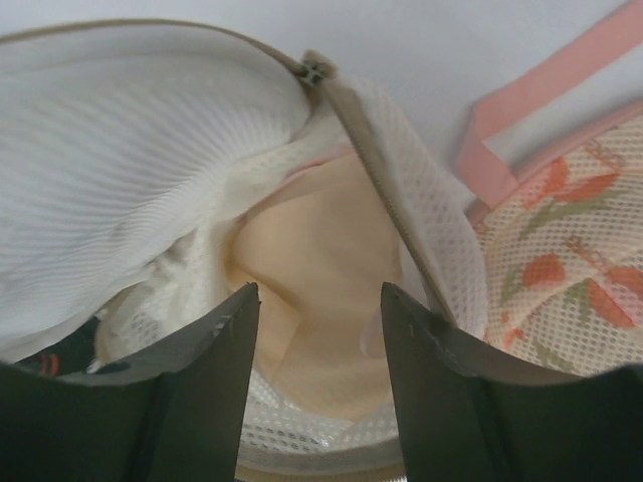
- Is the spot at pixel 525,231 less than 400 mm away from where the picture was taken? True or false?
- True.
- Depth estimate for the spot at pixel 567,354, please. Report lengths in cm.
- About 19.4 cm.
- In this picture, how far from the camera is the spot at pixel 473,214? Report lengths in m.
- About 0.226 m.
